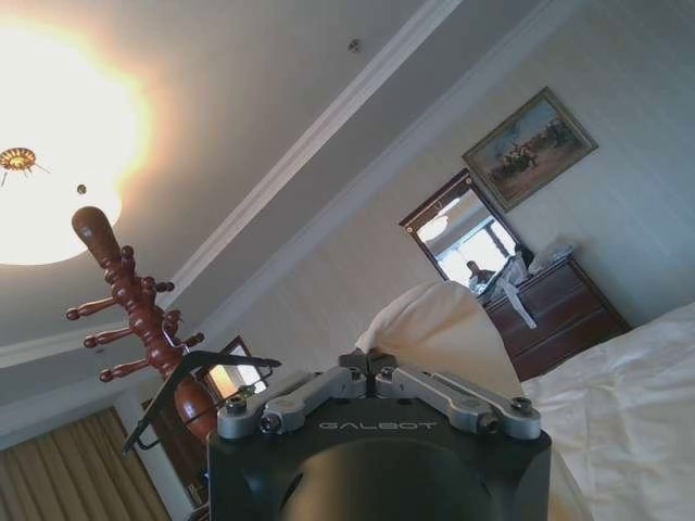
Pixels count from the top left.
Question: Compute the depth of pixel (x=472, y=267) in camera coordinates.
Answer: 11.9 feet.

Question: Compute the depth of pixel (x=247, y=301) in camera coordinates.
Answer: 16.0 feet.

Question: Compute the depth of pixel (x=326, y=71) in camera coordinates.
Answer: 8.6 feet.

Question: Compute the depth of pixel (x=439, y=129) in camera coordinates.
Answer: 12.1 feet.

Question: Compute the depth of pixel (x=397, y=37) in camera coordinates.
Answer: 8.9 feet.

Question: Compute the depth of pixel (x=206, y=187) in camera coordinates.
Answer: 9.7 feet.

Question: How far does pixel (x=374, y=297) lie from the point of view of this shot?
Answer: 13.5 feet.

